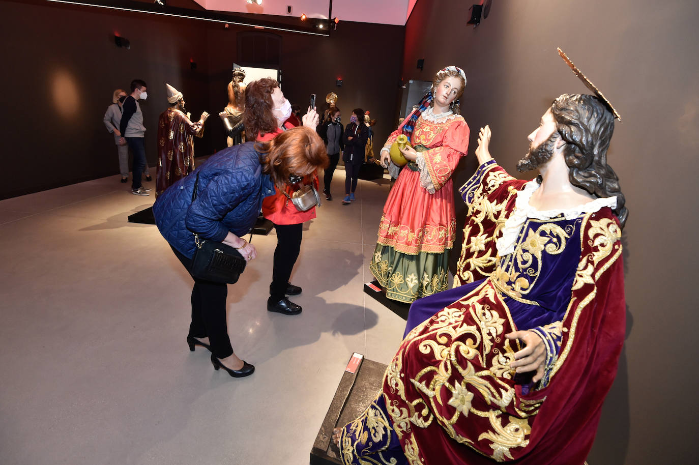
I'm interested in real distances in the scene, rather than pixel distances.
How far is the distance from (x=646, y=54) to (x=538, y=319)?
1157mm

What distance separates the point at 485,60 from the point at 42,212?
5352 mm

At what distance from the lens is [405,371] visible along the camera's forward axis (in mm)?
1300

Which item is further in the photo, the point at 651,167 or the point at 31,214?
the point at 31,214

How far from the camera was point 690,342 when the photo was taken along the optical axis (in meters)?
1.14

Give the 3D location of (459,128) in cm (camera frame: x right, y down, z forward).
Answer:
(73, -69, 229)

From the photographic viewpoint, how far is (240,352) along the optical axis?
2275 mm

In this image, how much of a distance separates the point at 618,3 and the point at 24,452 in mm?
3359

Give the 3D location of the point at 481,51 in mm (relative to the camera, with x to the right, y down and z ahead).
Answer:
(1252, -1722, 3279)

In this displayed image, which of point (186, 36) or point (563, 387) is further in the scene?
point (186, 36)

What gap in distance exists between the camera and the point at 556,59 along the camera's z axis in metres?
2.02

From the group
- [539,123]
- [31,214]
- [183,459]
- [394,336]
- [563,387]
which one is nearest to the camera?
[563,387]

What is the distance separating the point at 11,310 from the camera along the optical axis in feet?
8.00

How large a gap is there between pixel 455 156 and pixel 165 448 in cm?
228

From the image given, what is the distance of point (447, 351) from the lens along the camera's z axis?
1211mm

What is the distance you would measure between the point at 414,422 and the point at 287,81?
9.95m

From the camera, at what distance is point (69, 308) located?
2.53m

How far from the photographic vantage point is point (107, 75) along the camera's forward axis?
6281mm

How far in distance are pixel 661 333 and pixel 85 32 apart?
8008 millimetres

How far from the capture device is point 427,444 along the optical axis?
1.26 m

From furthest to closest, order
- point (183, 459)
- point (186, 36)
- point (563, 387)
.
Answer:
point (186, 36)
point (183, 459)
point (563, 387)

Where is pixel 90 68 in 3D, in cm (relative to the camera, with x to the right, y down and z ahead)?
(-445, -281, 592)
